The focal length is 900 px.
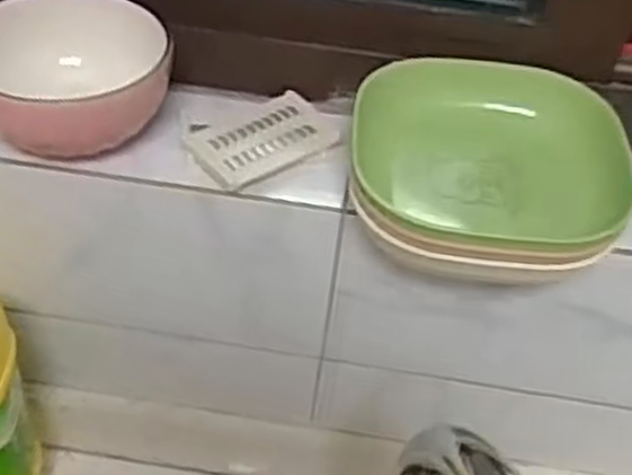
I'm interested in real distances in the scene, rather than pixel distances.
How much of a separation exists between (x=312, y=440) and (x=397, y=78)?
28.2 cm

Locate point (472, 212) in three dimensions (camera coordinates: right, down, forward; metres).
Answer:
(0.084, -0.013, 0.488)

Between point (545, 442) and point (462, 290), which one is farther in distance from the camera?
point (545, 442)

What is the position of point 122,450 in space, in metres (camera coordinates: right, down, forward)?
(-0.145, 0.159, 0.665)

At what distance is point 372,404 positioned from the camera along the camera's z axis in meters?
0.613

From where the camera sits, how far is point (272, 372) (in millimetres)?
614

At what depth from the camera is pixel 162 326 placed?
59.9 cm

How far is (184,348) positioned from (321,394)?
0.099m

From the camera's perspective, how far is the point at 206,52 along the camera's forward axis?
0.559 metres

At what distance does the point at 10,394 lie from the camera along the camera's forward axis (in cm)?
55.1

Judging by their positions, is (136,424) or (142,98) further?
(136,424)

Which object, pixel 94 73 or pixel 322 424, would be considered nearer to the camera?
pixel 94 73

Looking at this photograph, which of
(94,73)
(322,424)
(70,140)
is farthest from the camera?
(322,424)

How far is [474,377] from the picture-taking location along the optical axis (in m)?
0.584

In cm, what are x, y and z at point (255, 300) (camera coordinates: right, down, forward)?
(-3.8, 4.0, 56.3)

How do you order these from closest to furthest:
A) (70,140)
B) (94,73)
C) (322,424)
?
1. (70,140)
2. (94,73)
3. (322,424)

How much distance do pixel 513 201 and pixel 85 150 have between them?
233mm

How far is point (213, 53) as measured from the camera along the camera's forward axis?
559 millimetres

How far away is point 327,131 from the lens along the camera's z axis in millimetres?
528

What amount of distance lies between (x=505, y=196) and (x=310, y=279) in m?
0.126

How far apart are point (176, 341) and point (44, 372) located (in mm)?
103

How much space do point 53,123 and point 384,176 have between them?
178 millimetres

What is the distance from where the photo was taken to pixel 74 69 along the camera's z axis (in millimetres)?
528
